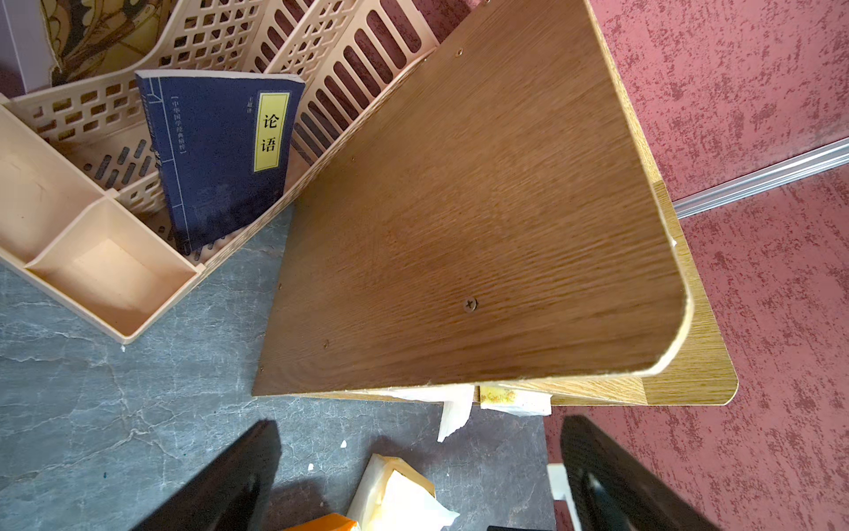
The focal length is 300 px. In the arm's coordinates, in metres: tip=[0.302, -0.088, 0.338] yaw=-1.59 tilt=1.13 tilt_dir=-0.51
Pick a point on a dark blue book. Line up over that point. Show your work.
Dark blue book: at (219, 117)
Spot straight below the gripper: (197, 422)
Offset right in the picture ≈ -0.072 m (as if seen from straight overhead; perspective puts the point's pixel right of the landing spot)
Offset up in the picture ≈ 0.231 m
Picture right, in the arm's axes = (cos(yaw), sin(yaw)) = (cos(-1.59), sin(-1.59)) = (-0.019, -1.000)
Picture up, in the arm's axes = (-sin(yaw), cos(yaw)) = (1.000, -0.019)
Move = offset right × picture right + offset up × picture up = -0.072 × (-0.019, -1.000) + 0.231 × (1.000, -0.019) = (0.232, 0.068) m
Target = tip + move = (0.302, -0.088) + (0.232, 0.068) = (0.534, -0.020) m
Length of the move = √(0.232² + 0.068²) = 0.242 m
Lined up before moving (within 0.02 m)? 0.242 ≥ 0.02, so no
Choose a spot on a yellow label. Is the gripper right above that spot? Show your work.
Yellow label: at (272, 105)
Spot straight below the gripper: (197, 422)
Offset right in the picture ≈ -0.037 m (as if seen from straight overhead; perspective puts the point's pixel right of the landing spot)
Offset up in the picture ≈ 0.265 m
Picture right, in the arm's axes = (cos(yaw), sin(yaw)) = (cos(-1.59), sin(-1.59)) = (-0.019, -1.000)
Picture up, in the arm's axes = (-sin(yaw), cos(yaw)) = (1.000, -0.019)
Move = offset right × picture right + offset up × picture up = -0.037 × (-0.019, -1.000) + 0.265 × (1.000, -0.019) = (0.266, 0.032) m
Target = tip + move = (0.302, -0.088) + (0.266, 0.032) = (0.568, -0.056) m
Length of the move = √(0.266² + 0.032²) = 0.268 m
Lined up (within 0.02 m)? 0.268 ≥ 0.02, so no
